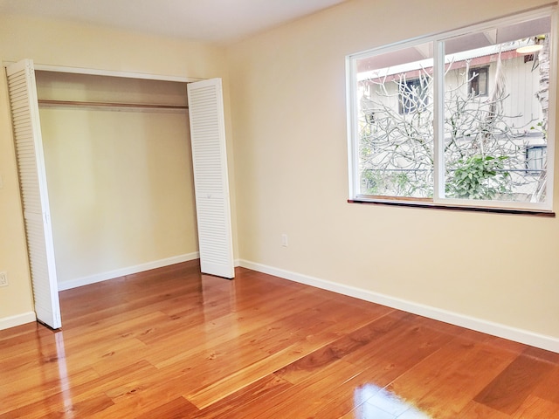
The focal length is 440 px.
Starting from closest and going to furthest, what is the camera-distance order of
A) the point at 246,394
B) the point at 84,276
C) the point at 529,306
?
the point at 246,394, the point at 529,306, the point at 84,276

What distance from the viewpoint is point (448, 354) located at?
2.66 m

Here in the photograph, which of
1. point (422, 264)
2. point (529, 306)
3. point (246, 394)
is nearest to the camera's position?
point (246, 394)

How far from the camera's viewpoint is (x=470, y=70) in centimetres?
293

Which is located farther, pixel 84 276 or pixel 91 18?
pixel 84 276

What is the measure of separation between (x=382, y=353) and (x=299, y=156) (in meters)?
1.98

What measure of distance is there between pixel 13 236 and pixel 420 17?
3.43 m

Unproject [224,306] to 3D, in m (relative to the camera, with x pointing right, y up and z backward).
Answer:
(-0.46, -0.82, -3.68)

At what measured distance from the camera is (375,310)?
3.43m

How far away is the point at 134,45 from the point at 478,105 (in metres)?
2.96

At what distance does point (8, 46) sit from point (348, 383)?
11.2 ft

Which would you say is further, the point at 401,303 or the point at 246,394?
the point at 401,303

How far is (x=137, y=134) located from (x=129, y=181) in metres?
0.51

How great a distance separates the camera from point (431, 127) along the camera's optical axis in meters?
3.17

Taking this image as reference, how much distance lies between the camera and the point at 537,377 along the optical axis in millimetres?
2373

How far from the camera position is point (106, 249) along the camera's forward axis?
463 cm

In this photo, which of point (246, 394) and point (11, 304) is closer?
point (246, 394)

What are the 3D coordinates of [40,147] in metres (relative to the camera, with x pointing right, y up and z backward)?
(-1.72, 0.45, -3.16)

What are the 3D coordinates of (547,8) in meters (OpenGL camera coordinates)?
(1.53, 1.15, -2.51)

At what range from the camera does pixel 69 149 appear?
4.32 meters

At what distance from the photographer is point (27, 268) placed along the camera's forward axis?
3.49m

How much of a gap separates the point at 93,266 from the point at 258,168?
1976mm

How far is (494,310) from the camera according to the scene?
290 centimetres
